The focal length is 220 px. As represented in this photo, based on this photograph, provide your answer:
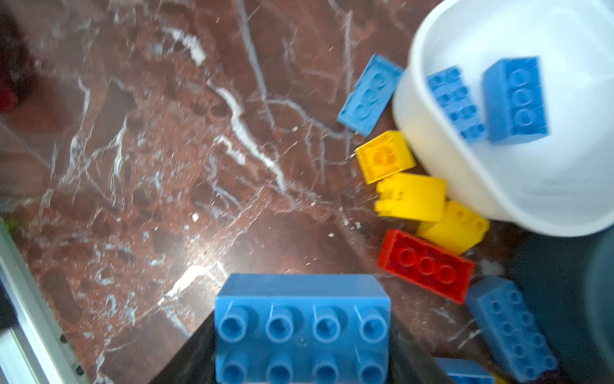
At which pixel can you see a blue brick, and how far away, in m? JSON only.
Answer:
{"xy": [302, 299], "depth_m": 0.075}

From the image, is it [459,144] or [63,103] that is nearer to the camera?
[459,144]

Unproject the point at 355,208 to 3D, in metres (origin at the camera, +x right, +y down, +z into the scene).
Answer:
(0.051, 0.013, 0.196)

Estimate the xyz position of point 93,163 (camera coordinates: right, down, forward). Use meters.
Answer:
(-0.196, -0.026, 0.205)

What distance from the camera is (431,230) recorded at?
175 millimetres

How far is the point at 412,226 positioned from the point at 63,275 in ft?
1.04

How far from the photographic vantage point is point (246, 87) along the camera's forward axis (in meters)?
0.21

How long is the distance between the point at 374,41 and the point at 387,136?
0.343 feet

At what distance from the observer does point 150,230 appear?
19.8 centimetres

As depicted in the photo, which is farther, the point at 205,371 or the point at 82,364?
the point at 82,364

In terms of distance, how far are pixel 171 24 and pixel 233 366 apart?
28.0cm

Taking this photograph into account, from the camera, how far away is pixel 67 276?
0.642 ft

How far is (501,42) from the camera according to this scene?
202mm

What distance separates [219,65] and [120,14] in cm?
11.8

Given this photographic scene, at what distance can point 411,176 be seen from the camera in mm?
167

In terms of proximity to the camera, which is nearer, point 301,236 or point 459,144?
point 459,144

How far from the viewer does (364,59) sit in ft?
0.69

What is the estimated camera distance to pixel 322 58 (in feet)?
0.69
